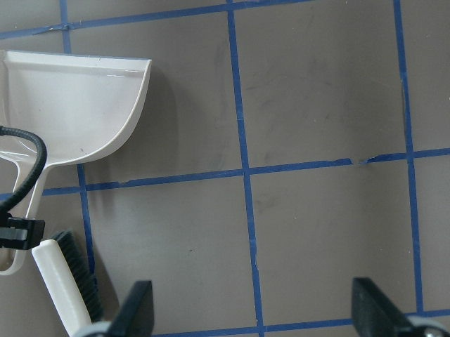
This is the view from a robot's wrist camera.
> How big is the gap between the gripper tips and the white brush handle at (47, 254)? Reply in plain English.
roughly 375 millimeters
